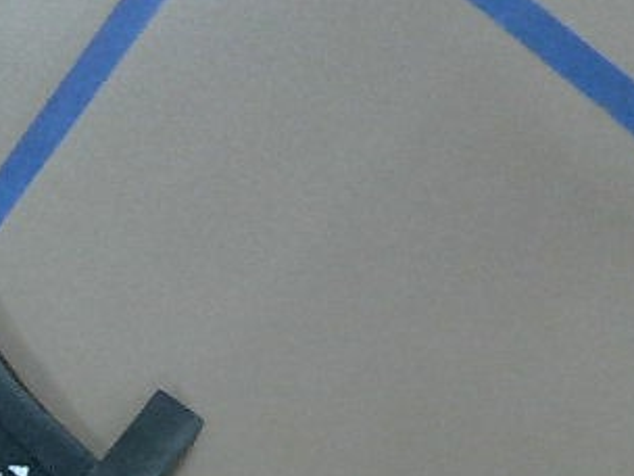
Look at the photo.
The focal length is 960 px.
depth of point (x=82, y=15) ... 27 cm
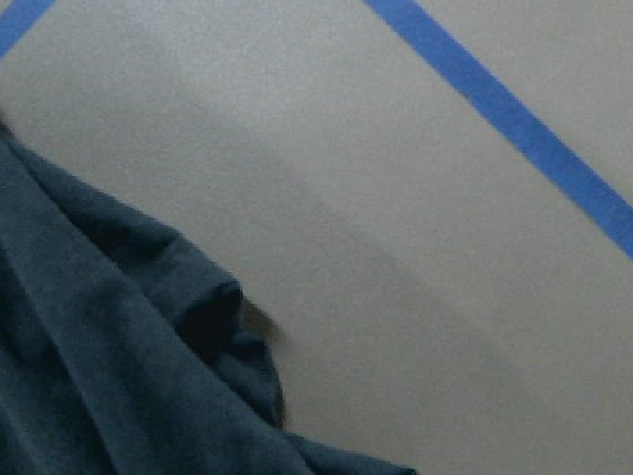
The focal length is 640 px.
depth of point (x=328, y=93) ... 18 cm
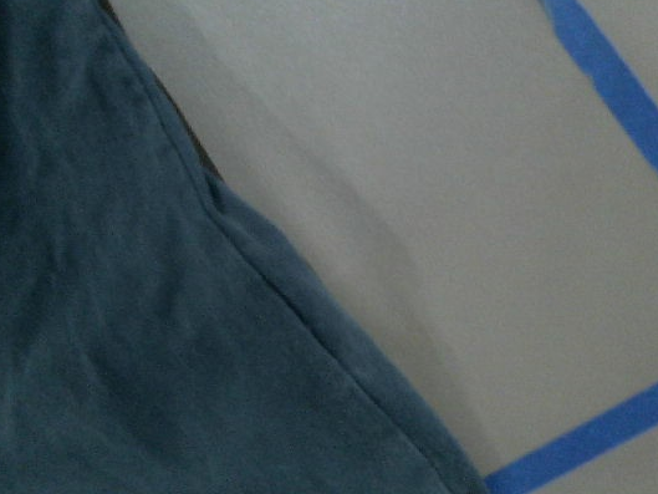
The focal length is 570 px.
depth of point (x=202, y=354) ... 18 cm
